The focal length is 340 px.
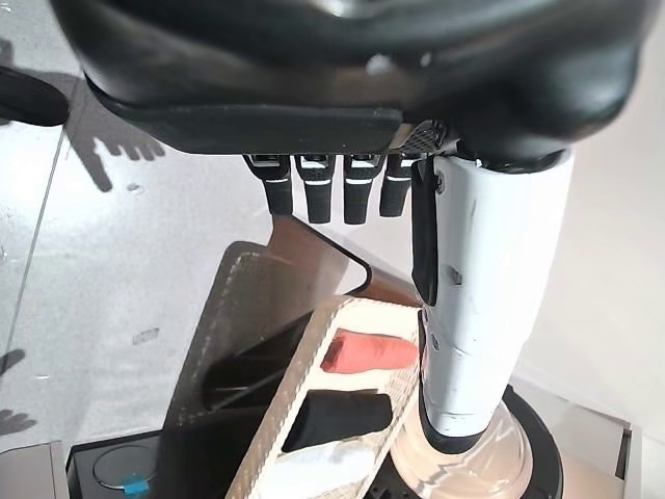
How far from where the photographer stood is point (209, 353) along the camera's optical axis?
28.84 inches

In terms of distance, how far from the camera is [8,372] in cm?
52.0

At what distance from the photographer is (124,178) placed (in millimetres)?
557

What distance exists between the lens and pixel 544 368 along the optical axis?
1.765m

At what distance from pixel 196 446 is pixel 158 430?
0.089 m

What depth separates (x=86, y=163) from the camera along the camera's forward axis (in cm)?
52.2

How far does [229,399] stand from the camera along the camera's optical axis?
69.5 cm

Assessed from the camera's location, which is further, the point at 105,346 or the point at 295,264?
the point at 295,264

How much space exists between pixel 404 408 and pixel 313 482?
0.218m

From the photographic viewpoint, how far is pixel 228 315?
2.426 feet

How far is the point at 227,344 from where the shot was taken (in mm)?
754

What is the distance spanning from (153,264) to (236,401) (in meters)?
0.321

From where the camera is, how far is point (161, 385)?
0.680 m

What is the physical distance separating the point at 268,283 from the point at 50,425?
0.448 m

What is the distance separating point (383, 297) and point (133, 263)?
17.39 inches

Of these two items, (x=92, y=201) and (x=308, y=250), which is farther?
(x=308, y=250)

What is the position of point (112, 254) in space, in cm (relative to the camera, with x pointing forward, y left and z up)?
(57.2, 38.9, -1.7)

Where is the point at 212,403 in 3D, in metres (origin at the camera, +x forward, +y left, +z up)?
(0.726, 0.278, -0.343)

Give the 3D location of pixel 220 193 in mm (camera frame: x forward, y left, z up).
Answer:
(668, 240, 100)

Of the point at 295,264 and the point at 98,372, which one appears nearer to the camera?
the point at 98,372

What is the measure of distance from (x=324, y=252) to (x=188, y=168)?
1.256ft
